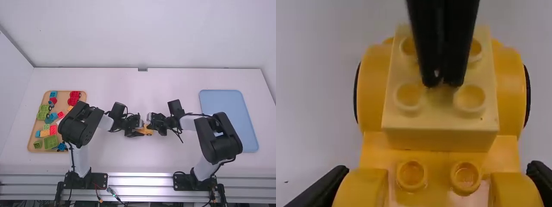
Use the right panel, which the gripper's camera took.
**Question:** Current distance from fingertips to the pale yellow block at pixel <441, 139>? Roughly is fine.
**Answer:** 0.02 metres

